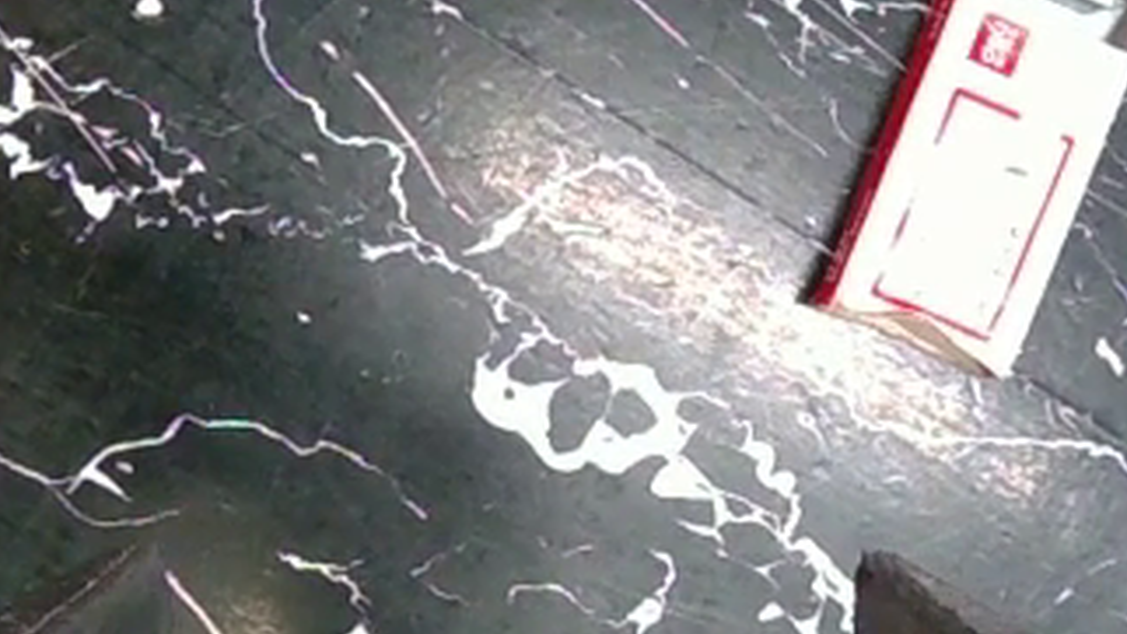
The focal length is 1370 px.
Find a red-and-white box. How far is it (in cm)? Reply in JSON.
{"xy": [971, 194], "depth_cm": 26.1}
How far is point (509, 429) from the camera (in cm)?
26.7
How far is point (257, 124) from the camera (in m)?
0.255
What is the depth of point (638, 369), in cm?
26.9
